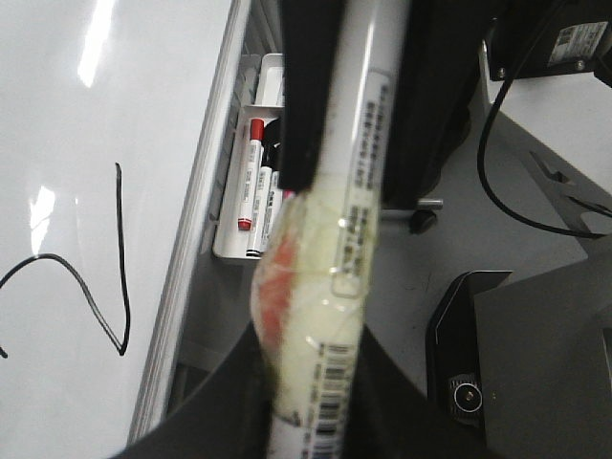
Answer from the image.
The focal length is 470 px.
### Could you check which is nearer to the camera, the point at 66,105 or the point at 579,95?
The point at 66,105 is closer to the camera.

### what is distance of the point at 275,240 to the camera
It's roughly 3.9 in from the lens.

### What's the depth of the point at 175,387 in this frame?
About 13.0 in from the camera.

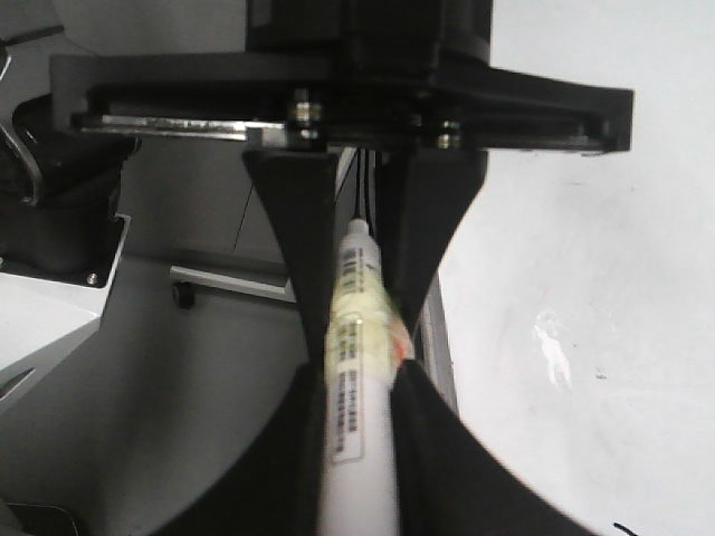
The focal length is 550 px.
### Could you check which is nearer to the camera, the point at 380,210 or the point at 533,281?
The point at 380,210 is closer to the camera.

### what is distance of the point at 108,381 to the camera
It's roughly 46.6 in from the lens.

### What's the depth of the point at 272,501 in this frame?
About 2.7 in from the camera.

